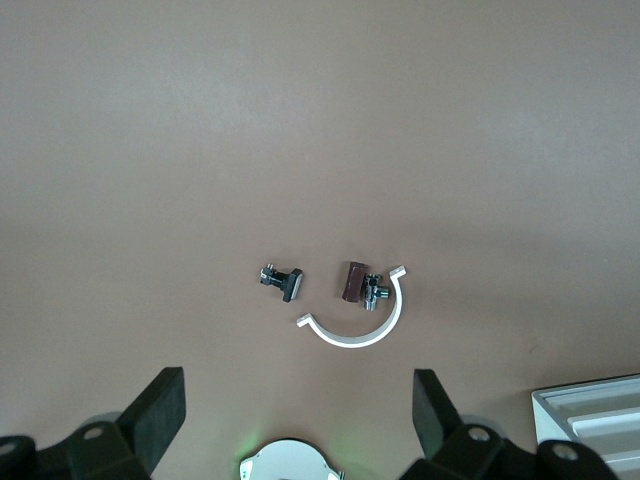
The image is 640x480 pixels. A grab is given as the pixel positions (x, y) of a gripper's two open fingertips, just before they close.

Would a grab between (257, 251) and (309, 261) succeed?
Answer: No

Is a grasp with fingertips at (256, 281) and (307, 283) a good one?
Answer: Yes

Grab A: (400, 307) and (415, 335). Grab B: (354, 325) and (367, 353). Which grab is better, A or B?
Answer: B

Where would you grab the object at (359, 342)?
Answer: [[368, 324], [380, 344]]

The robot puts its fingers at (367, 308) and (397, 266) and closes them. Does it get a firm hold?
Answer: No

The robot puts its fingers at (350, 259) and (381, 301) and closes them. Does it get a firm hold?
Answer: Yes

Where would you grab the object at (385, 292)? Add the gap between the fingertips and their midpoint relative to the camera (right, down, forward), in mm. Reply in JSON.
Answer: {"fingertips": [[350, 307], [377, 264]], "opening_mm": 86, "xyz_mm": [66, 70, 642]}

